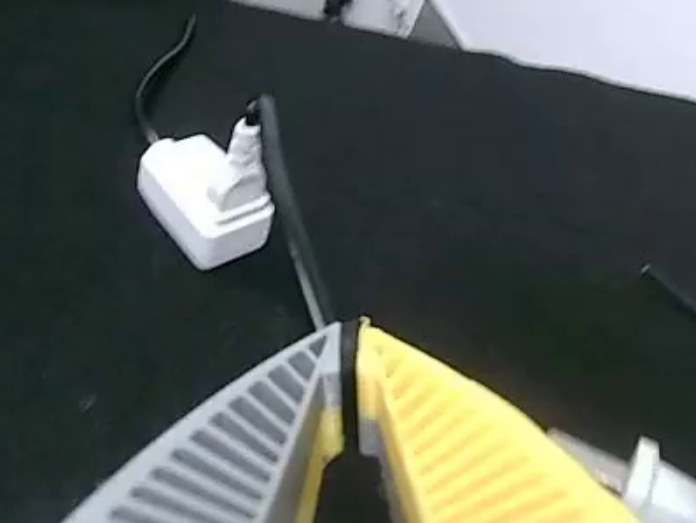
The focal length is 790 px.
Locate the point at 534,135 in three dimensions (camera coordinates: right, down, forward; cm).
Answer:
(10.1, -6.8, 42.1)

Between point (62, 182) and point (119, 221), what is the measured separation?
0.085 feet

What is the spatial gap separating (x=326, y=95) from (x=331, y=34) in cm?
6.0

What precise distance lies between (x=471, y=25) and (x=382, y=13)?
0.861 feet

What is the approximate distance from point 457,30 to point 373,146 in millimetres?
875

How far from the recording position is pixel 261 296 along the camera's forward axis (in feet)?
0.92

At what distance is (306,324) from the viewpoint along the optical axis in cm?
27.9

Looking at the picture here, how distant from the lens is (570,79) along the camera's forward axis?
483mm

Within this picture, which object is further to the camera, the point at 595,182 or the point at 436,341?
the point at 595,182

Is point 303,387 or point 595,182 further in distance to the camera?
point 595,182

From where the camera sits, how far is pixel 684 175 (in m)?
0.45

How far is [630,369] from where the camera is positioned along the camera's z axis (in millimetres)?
320

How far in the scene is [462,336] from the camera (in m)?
0.30

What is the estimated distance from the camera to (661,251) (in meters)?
0.39

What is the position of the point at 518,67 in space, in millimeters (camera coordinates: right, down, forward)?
(104, -118, 471)

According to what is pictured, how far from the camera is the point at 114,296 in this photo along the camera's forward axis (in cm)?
26.1

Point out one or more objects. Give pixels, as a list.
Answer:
- black cord [292, 247]

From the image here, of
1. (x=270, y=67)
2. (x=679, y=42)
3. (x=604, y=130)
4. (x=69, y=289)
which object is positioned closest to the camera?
(x=69, y=289)
